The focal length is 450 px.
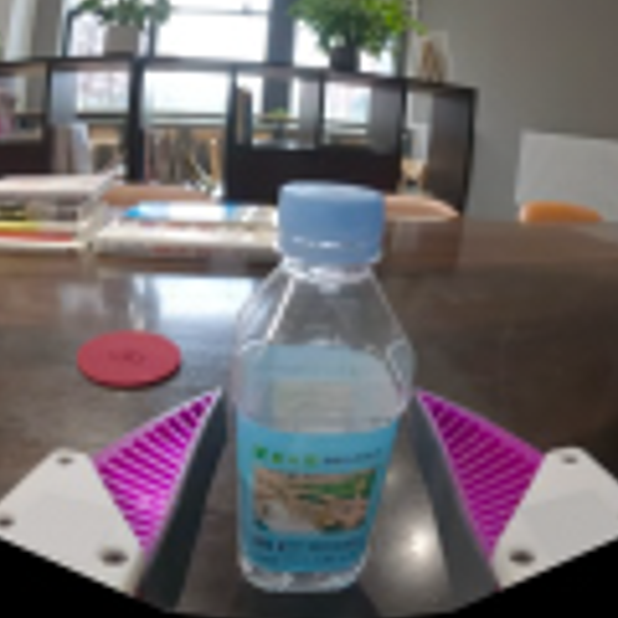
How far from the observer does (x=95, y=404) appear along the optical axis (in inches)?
11.68

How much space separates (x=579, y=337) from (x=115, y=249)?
0.63 m

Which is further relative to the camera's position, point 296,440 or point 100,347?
point 100,347

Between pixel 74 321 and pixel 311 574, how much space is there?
346 millimetres

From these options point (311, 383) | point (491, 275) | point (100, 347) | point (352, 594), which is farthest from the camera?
point (491, 275)

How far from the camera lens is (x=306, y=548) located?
0.16 metres

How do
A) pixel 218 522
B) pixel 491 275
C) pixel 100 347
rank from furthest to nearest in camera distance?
pixel 491 275 → pixel 100 347 → pixel 218 522

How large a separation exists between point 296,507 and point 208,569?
3.08 inches

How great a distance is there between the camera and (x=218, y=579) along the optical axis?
7.16 inches

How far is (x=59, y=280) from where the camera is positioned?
497 mm

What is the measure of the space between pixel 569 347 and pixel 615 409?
123 millimetres

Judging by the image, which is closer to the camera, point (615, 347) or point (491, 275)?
point (615, 347)

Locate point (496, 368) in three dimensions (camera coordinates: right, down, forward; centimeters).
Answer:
(16.9, 5.9, 38.4)

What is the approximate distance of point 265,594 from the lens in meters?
0.18

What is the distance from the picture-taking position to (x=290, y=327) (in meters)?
0.14

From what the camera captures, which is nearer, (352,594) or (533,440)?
(352,594)

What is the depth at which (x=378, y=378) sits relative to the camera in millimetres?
143

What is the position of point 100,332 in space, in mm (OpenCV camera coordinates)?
(-196, 29, 396)

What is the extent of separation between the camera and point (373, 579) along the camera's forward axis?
7.40 inches

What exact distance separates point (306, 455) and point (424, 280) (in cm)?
49.2

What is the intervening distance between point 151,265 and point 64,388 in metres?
0.30

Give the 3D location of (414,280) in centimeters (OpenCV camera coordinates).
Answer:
(14.2, -3.6, 59.9)

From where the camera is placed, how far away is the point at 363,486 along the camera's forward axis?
0.16 metres
